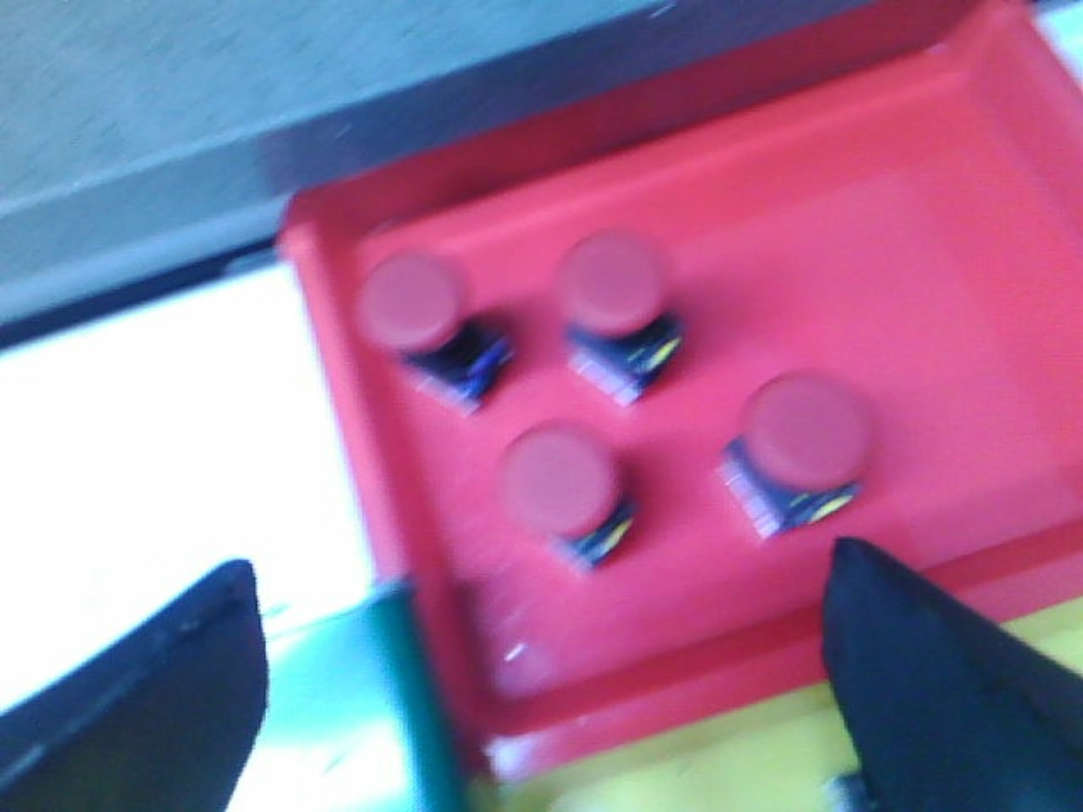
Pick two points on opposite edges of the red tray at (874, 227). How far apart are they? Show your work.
Real size ~ 21.4 cm
Edges: (671, 137), (817, 623)
Size in pixels = sqrt((817 - 671)**2 + (623 - 137)**2) = 507 px
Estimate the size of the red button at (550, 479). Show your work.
Real size ~ 3.6 cm
Edges: (501, 479), (618, 479)
Size in pixels = 618 - 501 = 117 px
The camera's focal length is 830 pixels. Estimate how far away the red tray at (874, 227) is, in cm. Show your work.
Distance = focal length * real size / size in pixels = 830 * 21.4 / 507 = 35.0 cm
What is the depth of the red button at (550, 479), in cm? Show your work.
Distance = focal length * real size / size in pixels = 830 * 3.6 / 117 = 25.5 cm
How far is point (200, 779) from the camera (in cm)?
9.4
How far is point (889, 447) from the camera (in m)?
0.32
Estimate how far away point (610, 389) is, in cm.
34.1
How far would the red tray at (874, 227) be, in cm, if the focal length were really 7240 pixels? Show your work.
Distance = focal length * real size / size in pixels = 7240 * 21.4 / 507 = 305.6 cm
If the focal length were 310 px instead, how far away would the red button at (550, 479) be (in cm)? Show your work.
Distance = focal length * real size / size in pixels = 310 * 3.6 / 117 = 9.5 cm
